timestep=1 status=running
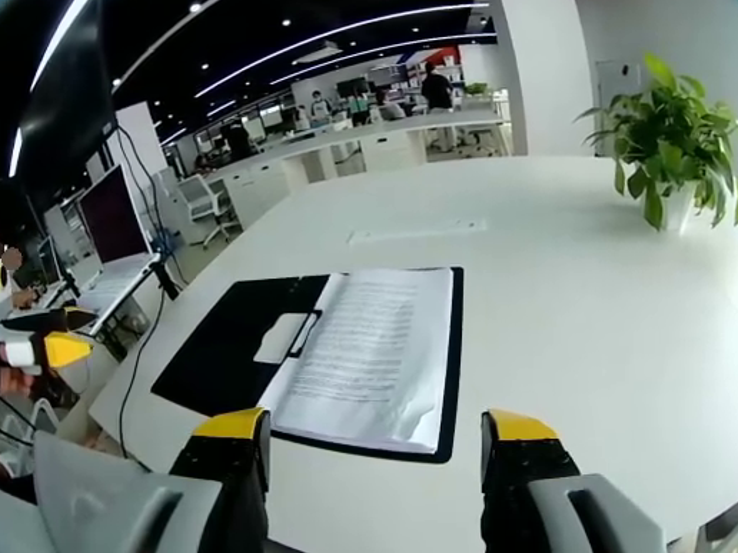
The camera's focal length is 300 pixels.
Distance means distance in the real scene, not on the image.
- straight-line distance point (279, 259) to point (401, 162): 198 cm
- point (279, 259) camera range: 69 cm
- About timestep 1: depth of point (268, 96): 510 cm
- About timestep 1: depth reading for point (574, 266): 41 cm
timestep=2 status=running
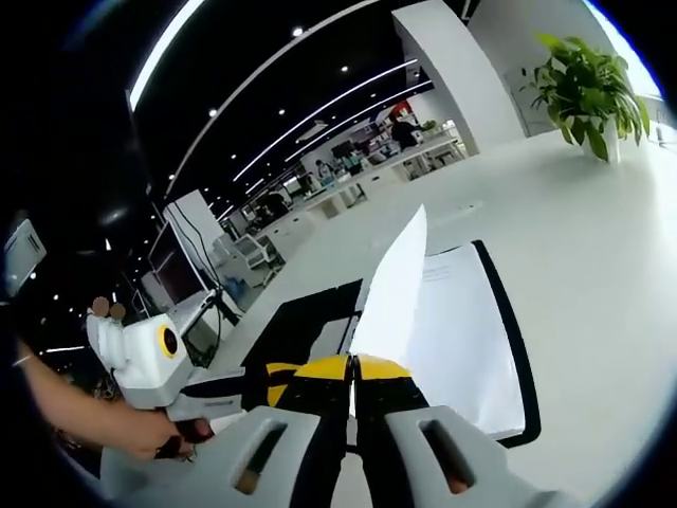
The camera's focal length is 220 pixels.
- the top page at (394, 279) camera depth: 16 cm
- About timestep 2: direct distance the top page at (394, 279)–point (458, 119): 295 cm
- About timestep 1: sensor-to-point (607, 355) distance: 27 cm
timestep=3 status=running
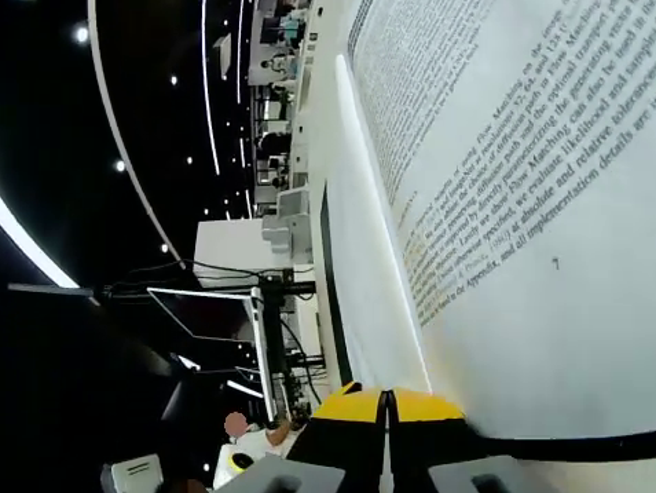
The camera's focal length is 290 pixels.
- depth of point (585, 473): 3 cm
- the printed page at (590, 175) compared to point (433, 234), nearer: The printed page at (590, 175)
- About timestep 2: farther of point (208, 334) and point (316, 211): Point (316, 211)
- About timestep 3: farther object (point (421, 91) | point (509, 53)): Point (421, 91)
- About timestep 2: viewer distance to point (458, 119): 212 cm
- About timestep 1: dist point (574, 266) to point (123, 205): 92 cm
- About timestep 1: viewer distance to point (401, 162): 238 cm
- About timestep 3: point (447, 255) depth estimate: 8 cm
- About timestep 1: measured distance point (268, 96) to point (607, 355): 654 cm
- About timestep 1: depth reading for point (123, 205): 51 cm
